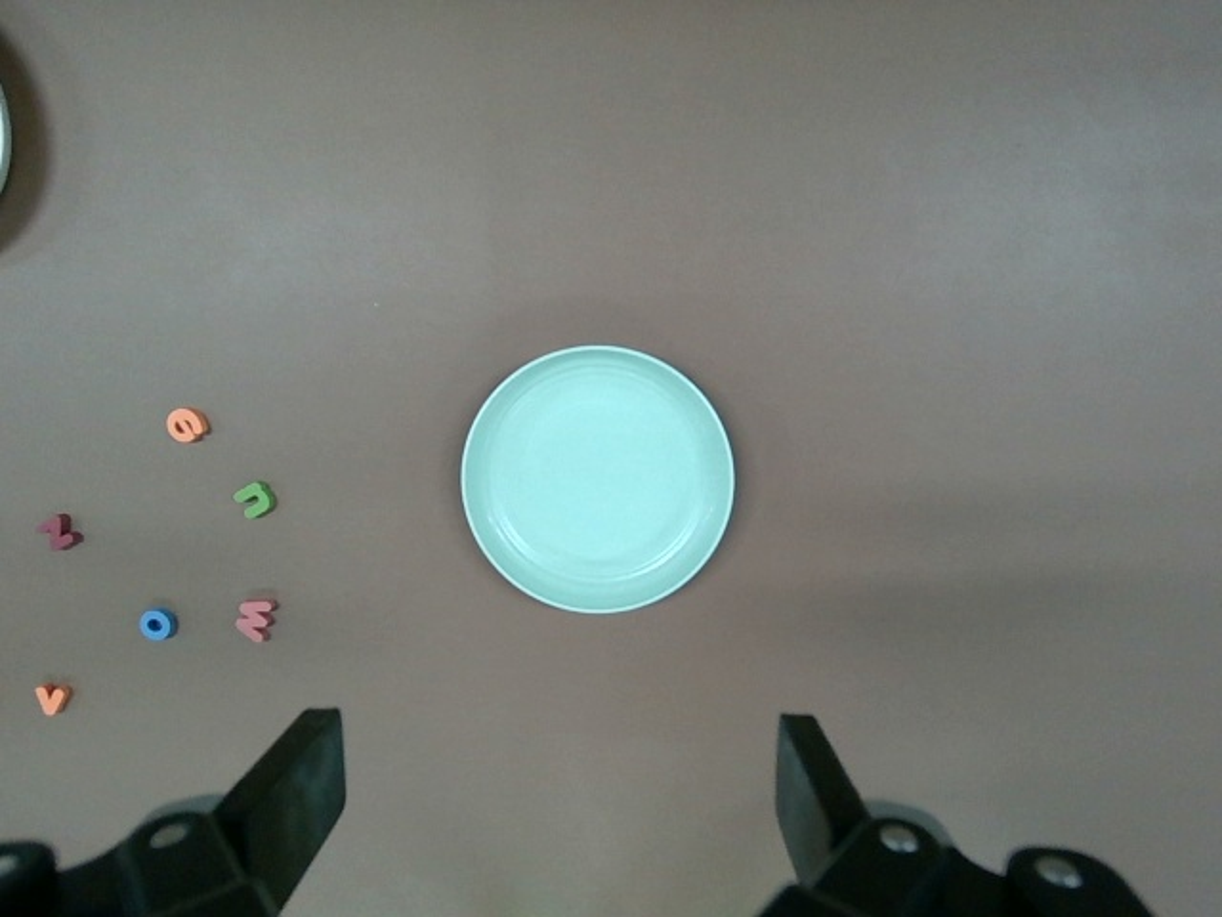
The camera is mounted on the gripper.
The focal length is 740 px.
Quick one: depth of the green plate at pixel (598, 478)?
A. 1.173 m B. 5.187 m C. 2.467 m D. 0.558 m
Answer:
D
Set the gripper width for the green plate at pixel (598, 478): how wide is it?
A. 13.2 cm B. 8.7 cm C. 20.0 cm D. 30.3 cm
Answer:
C
